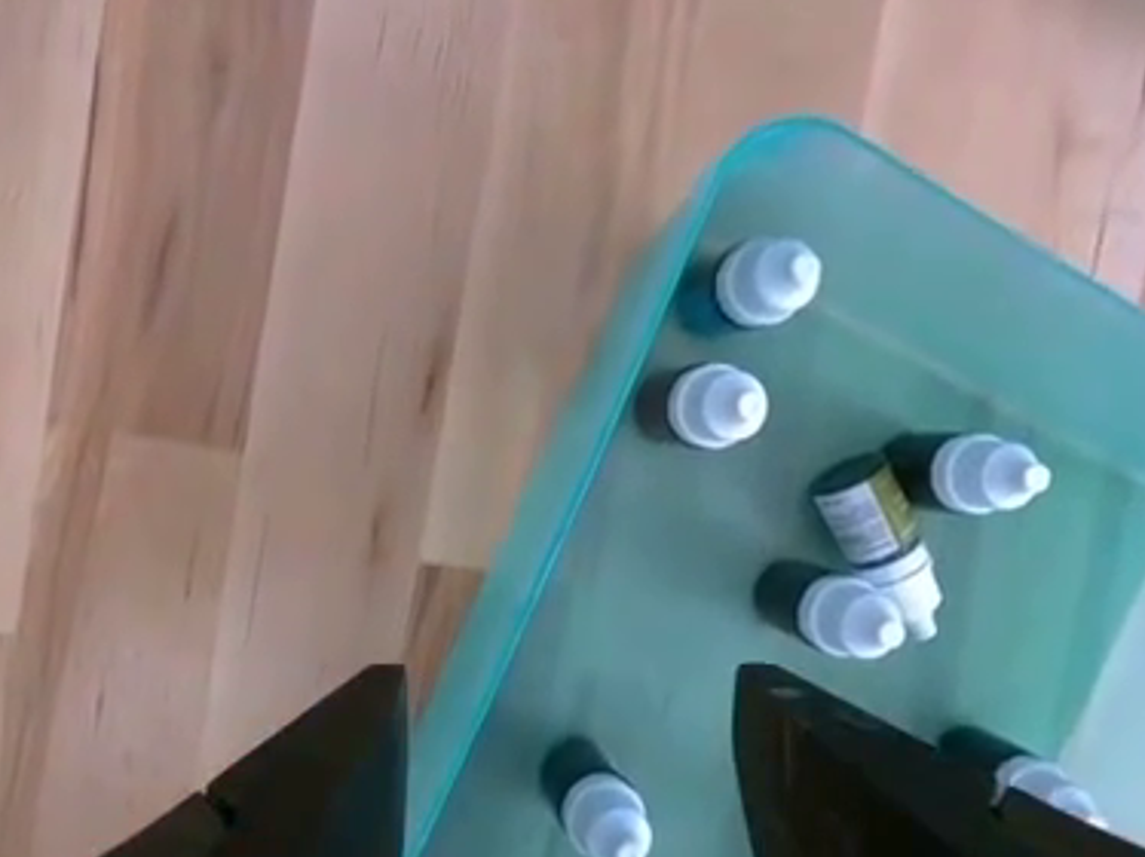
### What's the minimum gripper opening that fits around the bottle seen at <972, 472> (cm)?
1.8 centimetres.

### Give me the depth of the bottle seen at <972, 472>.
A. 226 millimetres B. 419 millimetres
A. 226 millimetres

